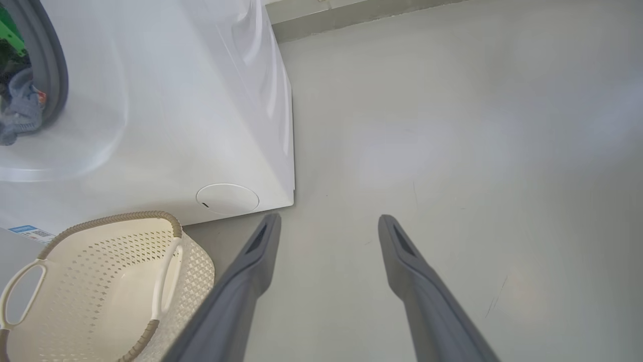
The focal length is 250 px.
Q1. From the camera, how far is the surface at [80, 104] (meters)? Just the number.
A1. 0.287

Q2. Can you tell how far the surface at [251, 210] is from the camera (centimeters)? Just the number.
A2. 49.7

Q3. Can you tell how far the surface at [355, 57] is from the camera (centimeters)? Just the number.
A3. 78.0

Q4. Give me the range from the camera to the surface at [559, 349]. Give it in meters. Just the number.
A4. 0.301

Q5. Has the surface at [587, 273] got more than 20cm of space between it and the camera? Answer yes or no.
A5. yes

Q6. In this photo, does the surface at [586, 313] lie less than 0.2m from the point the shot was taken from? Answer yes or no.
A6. no

